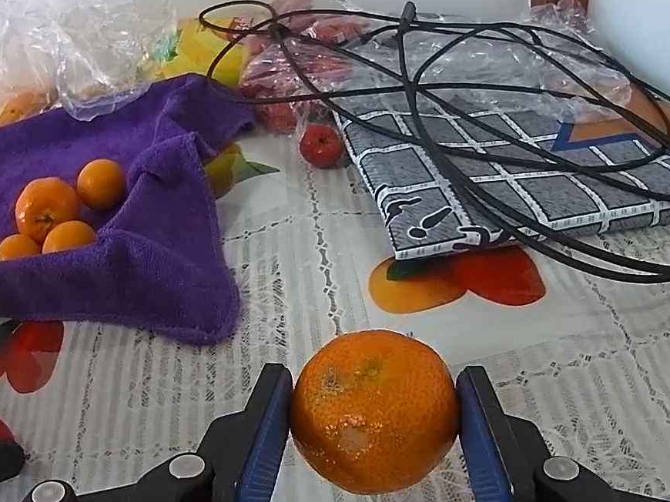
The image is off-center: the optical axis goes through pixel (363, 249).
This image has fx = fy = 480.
Q1. Tell me the x, y and z of the tangerine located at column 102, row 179 as seen from the camera, in mm, with x right, y down, z forward.
A1. [-169, -48, 261]

